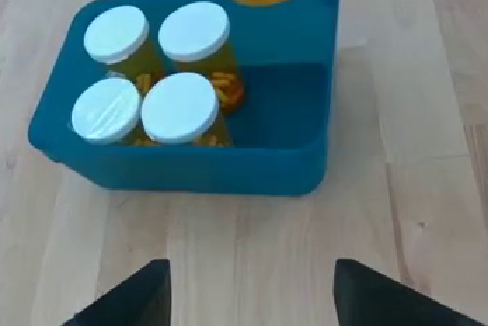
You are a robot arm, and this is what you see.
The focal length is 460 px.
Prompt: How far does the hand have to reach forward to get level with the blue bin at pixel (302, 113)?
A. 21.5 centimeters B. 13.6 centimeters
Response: A. 21.5 centimeters

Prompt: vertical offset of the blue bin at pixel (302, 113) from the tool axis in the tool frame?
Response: 0.7 centimeters up

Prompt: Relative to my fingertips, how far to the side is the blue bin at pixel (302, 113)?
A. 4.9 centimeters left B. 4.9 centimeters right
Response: B. 4.9 centimeters right

